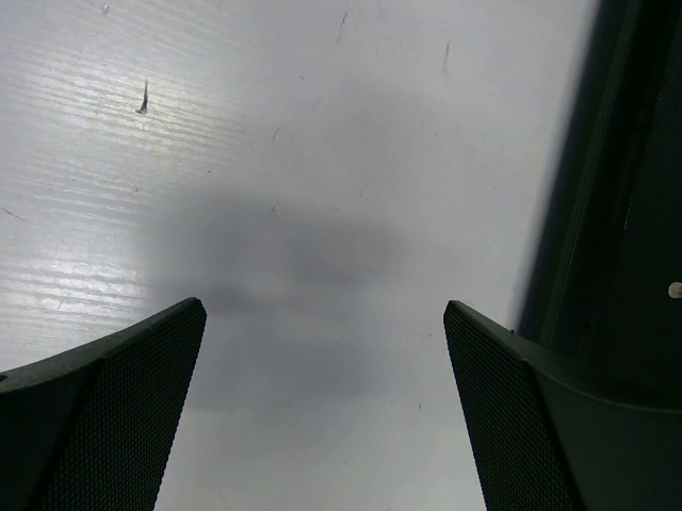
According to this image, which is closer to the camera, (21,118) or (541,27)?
(21,118)

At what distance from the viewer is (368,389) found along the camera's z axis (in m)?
0.264

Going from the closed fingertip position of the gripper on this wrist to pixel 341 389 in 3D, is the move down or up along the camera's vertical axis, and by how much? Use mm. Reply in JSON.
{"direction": "down", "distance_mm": 63}

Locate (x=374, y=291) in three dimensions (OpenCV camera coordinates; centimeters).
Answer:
(2.1, 2.0, 25.1)

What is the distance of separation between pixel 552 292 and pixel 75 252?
0.863 ft

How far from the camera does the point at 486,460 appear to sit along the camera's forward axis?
0.108 m

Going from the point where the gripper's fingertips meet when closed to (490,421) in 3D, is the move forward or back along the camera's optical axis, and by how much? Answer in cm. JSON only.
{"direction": "back", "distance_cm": 4.5}

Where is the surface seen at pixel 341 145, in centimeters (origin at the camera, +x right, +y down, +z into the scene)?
(0.1, -6.2, 22.8)

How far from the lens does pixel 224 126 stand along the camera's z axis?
0.206 metres

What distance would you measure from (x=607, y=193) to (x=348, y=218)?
14.8cm

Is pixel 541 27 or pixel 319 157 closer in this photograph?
pixel 319 157

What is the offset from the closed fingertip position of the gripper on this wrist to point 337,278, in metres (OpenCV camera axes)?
(0.005, -0.006, 0.093)

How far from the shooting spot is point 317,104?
0.219 m

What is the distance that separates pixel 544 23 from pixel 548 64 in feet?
0.078

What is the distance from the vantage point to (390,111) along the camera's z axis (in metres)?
0.233

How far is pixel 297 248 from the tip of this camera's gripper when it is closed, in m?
0.086

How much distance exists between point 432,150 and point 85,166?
0.182 meters

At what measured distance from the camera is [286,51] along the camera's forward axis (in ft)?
0.685

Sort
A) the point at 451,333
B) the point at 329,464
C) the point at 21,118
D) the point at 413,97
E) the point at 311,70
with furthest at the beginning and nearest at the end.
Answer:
the point at 329,464
the point at 413,97
the point at 311,70
the point at 21,118
the point at 451,333

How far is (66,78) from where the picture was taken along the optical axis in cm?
18.1

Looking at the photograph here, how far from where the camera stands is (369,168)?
0.236m

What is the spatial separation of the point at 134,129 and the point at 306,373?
6.25 inches

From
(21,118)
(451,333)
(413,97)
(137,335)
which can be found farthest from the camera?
(413,97)

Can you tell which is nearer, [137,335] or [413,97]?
[137,335]

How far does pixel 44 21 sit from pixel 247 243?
0.128m

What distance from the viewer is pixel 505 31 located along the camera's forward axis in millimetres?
247

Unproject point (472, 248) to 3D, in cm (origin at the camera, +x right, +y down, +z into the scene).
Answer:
(8.6, -0.6, 26.9)
